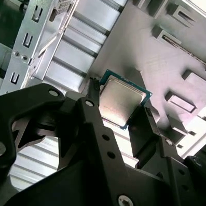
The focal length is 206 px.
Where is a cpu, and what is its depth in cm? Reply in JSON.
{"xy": [123, 100], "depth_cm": 15.2}
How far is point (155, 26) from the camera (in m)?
0.310
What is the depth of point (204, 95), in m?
0.368
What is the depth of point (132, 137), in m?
0.153
